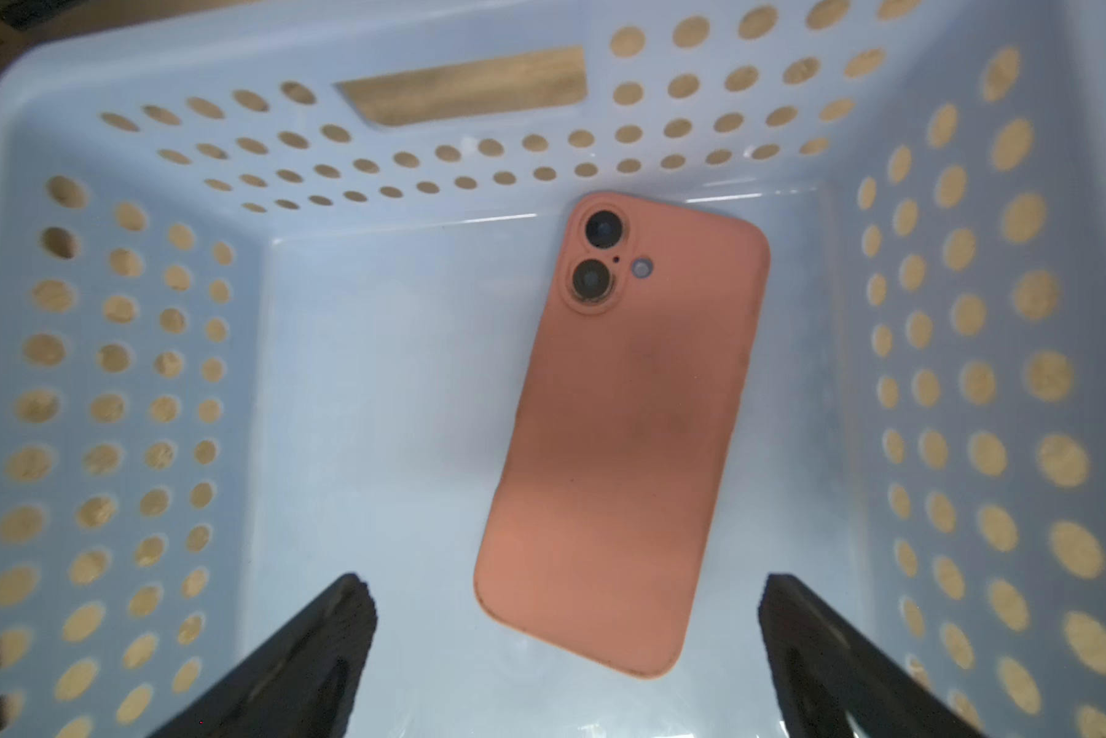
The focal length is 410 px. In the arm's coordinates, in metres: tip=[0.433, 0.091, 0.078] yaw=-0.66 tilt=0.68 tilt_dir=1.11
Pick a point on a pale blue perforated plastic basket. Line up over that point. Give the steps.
Pale blue perforated plastic basket: at (238, 446)
Where the gripper would land: (591, 552)
Error right in the image ≈ -0.144 m
Error up in the image ≈ 0.032 m
Image right, in the arm's axes = (cos(yaw), sin(yaw)) = (cos(-0.66), sin(-0.66)) = (0.790, -0.613)
Image up, in the arm's axes = (-sin(yaw), cos(yaw)) = (0.613, 0.790)
Move = error right × image right + error up × image up = -0.144 × (0.790, -0.613) + 0.032 × (0.613, 0.790) = (-0.094, 0.114) m
Goal = tip + move = (0.433, 0.091) + (-0.094, 0.114) = (0.339, 0.205) m
Distance to move = √((-0.094)² + 0.114²) = 0.148 m
Lined up to begin with (within 0.02 m)? 0.148 ≥ 0.02, so no
